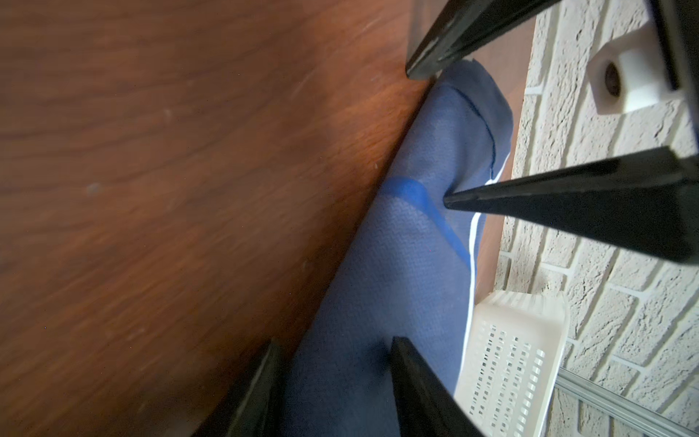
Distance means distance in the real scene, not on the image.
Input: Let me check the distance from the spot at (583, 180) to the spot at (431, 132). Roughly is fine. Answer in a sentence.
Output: The direct distance between the spot at (583, 180) and the spot at (431, 132) works out to 6 cm.
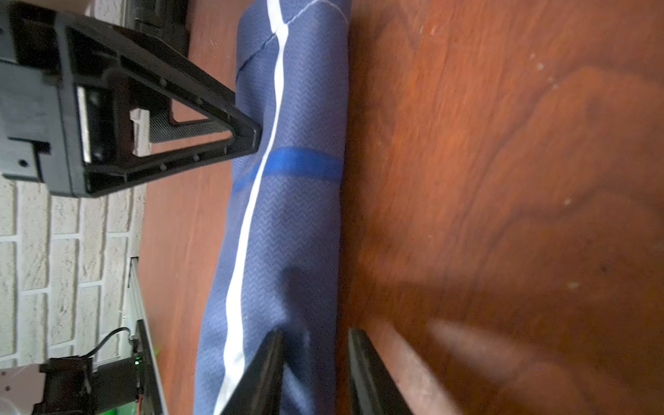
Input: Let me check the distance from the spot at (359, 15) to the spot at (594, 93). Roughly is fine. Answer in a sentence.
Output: The direct distance between the spot at (359, 15) and the spot at (594, 93) works out to 9 cm.
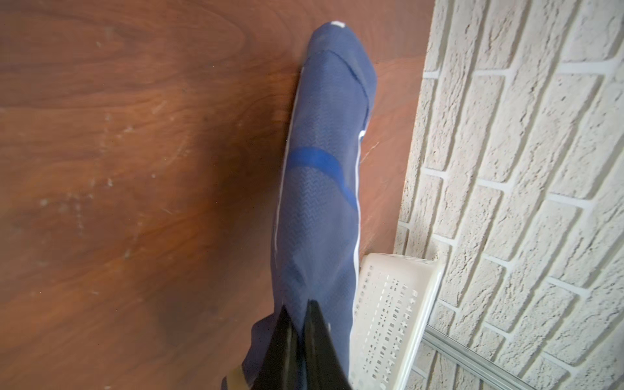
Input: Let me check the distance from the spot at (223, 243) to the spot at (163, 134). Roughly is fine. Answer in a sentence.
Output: The direct distance between the spot at (223, 243) and the spot at (163, 134) works out to 7 cm.
